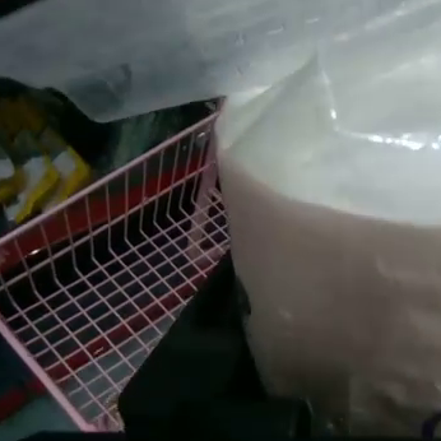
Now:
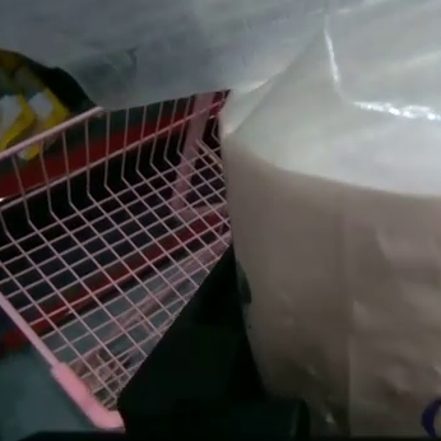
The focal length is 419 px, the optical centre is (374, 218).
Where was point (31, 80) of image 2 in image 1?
[54, 140]
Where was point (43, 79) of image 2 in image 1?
[65, 137]
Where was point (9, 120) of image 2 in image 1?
[35, 180]
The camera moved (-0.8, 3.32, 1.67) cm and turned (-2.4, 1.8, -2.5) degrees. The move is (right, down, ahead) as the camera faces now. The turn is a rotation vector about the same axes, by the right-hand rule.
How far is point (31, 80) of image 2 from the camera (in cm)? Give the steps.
In image 1: (54, 140)
Lens distortion: too large to triangulate
Depth: about 61.6 cm
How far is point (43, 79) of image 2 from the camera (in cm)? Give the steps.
In image 1: (65, 137)
Lens distortion: too large to triangulate
Depth: about 63.4 cm
